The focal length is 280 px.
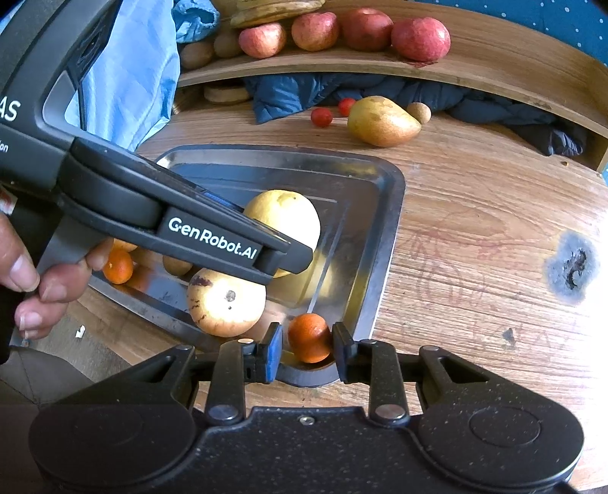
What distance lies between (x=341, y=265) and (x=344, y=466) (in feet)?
0.57

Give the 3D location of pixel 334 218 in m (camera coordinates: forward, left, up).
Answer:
(0.234, -0.022, 0.036)

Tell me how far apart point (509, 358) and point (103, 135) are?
0.55 metres

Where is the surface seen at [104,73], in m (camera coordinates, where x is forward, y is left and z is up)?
(0.279, 0.312, 0.289)

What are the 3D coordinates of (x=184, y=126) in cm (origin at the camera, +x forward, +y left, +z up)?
(38.5, 19.5, 21.5)

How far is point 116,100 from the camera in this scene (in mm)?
319

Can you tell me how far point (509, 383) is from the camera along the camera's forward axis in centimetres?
5.9

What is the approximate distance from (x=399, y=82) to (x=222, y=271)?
312 mm

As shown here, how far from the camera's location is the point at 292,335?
138 millimetres

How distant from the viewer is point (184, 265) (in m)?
0.22

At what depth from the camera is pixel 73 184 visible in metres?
0.06

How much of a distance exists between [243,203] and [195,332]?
0.430 feet

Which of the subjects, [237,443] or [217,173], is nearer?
[237,443]

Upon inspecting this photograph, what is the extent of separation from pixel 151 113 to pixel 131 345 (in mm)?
366

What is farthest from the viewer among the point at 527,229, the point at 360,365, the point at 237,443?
the point at 527,229

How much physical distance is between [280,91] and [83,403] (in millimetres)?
377

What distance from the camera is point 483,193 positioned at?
222 millimetres

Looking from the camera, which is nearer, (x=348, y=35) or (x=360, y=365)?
(x=360, y=365)

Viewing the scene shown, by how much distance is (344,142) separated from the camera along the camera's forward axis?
0.944ft

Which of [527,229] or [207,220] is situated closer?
[207,220]

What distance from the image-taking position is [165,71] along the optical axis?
1.087 ft

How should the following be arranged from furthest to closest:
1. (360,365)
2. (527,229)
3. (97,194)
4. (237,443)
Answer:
(527,229), (360,365), (97,194), (237,443)

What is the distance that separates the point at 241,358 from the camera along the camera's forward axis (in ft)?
0.27
